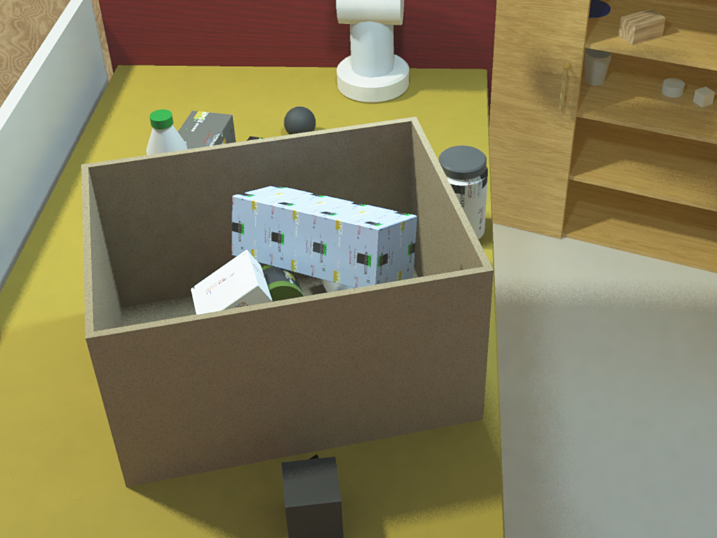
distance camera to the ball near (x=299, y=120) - 1596 millimeters
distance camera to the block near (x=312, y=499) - 1010 millimeters
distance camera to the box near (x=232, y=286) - 1066 millimeters
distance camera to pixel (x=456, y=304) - 1047 millimeters
